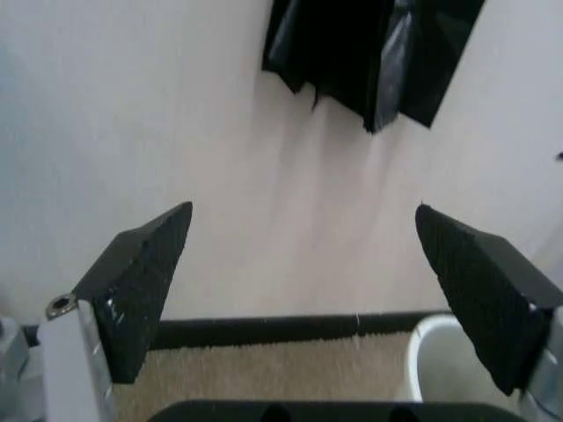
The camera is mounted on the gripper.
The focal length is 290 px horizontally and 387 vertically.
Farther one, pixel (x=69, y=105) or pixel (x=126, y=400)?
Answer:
Pixel (x=126, y=400).
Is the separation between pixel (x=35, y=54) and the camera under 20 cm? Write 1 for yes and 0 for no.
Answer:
0
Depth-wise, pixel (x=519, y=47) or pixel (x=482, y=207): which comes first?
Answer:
Pixel (x=519, y=47).
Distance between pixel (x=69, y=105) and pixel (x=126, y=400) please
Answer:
34.0 cm.
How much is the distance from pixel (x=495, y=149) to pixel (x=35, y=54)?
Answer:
78.8 cm.
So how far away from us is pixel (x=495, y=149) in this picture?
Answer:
60.8 cm.
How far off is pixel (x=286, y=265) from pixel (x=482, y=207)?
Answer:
49.7 cm.
